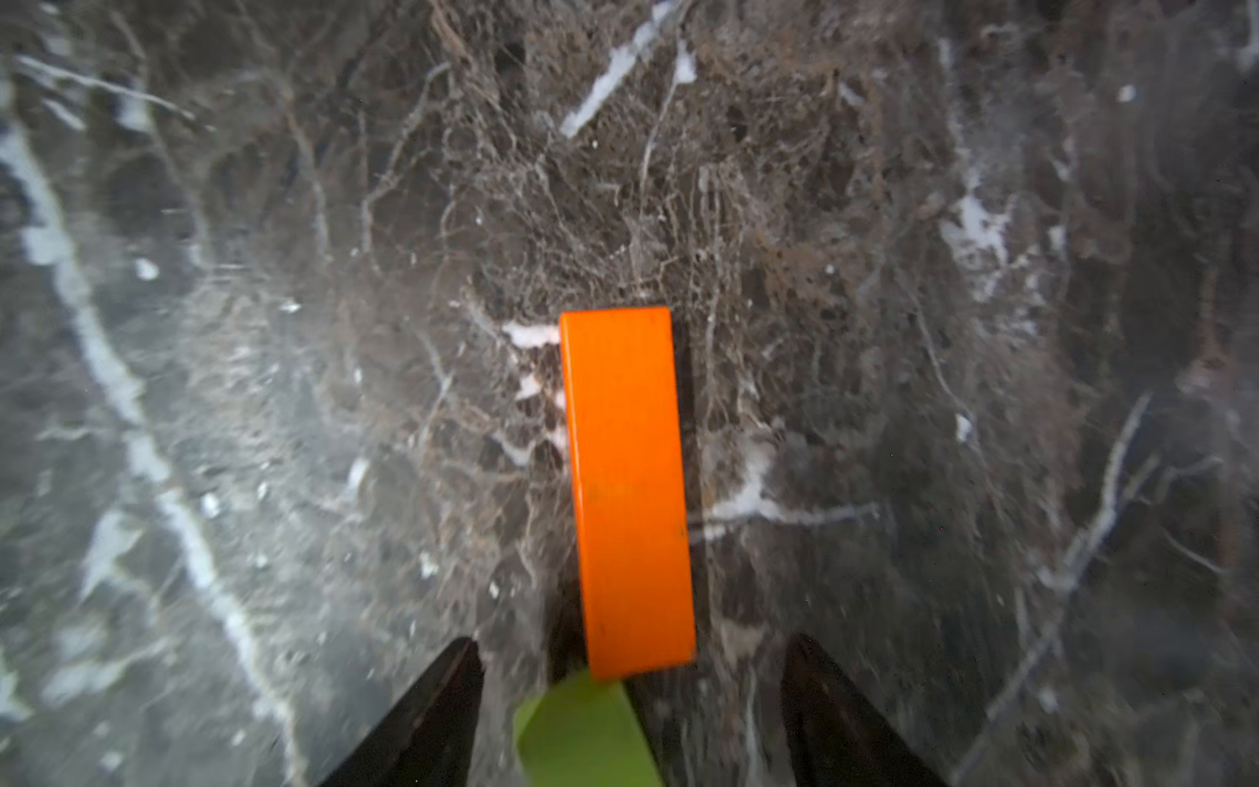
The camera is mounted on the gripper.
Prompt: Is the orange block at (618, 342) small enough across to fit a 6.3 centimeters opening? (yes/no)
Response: yes

